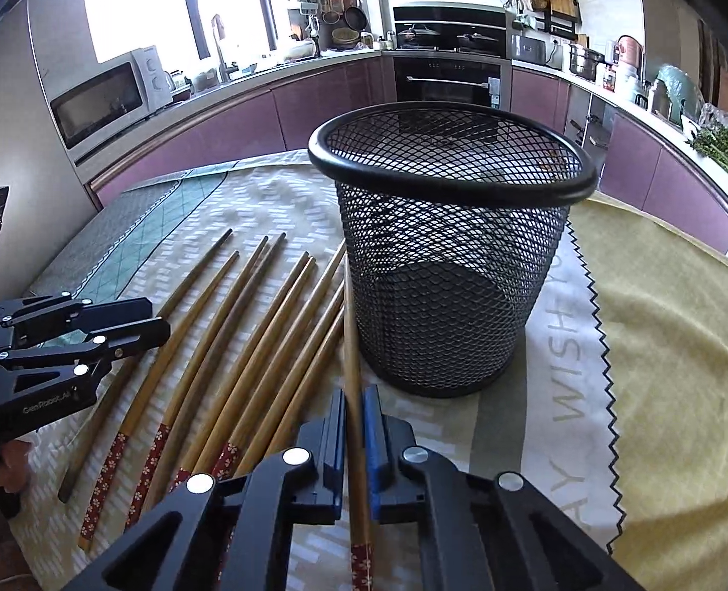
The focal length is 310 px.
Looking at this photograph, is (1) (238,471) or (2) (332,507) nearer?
(2) (332,507)

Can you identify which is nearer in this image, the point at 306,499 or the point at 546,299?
the point at 306,499

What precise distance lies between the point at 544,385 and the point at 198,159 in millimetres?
883

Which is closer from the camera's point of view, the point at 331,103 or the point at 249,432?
the point at 249,432

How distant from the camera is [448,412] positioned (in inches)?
4.71

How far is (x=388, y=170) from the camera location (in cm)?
6.2

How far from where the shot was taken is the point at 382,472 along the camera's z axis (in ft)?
0.230

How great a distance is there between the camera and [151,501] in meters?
0.092

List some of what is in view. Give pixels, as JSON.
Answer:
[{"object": "black mesh cup", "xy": [450, 276]}, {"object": "yellow cloth", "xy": [661, 336]}, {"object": "chopstick", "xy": [350, 316]}]

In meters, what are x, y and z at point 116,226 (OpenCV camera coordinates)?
(-0.316, -0.098, 0.295)

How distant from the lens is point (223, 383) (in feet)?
0.450

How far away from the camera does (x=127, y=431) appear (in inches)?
4.63

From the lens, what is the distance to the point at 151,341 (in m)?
0.144

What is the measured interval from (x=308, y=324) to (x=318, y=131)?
0.319 ft

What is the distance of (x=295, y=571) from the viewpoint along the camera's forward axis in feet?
0.255

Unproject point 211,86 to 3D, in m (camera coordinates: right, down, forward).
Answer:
(-0.710, -1.031, 1.094)

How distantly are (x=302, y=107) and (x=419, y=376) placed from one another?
1319 mm

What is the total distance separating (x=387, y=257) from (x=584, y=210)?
22.8 centimetres
